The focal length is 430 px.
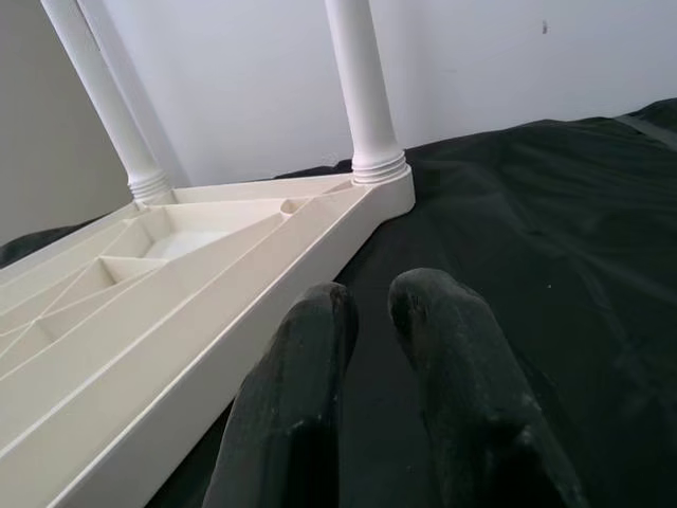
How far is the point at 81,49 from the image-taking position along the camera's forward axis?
47.7cm

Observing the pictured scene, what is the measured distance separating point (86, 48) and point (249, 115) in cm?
19.2

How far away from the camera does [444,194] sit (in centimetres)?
39.3

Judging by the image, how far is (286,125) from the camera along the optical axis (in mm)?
552

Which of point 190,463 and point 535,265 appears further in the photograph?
point 535,265

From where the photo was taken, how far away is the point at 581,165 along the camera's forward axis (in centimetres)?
39.2

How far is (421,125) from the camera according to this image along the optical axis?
50.7 centimetres

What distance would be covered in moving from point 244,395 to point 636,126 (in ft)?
1.646

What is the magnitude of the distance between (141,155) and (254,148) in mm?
143

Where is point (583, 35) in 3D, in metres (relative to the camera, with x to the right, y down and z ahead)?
(0.249, -0.214, 0.428)

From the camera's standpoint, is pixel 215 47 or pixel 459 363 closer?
pixel 459 363

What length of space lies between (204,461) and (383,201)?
0.227m

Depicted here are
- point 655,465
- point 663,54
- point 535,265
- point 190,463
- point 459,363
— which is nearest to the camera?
point 459,363

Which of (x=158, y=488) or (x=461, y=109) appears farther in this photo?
(x=461, y=109)

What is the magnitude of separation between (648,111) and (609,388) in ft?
1.289

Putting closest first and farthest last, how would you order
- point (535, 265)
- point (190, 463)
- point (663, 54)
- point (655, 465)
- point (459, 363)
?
point (459, 363) < point (655, 465) < point (190, 463) < point (535, 265) < point (663, 54)

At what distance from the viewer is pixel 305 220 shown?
0.322 m

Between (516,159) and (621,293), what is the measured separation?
0.245 m

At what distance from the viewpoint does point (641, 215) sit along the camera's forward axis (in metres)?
0.292

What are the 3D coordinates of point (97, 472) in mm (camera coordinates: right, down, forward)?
(-87, 82, 154)

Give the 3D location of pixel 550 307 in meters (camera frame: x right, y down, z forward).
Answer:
(0.109, 0.030, 0.216)

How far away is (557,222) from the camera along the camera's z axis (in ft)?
1.002

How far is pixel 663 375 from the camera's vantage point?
0.164 meters
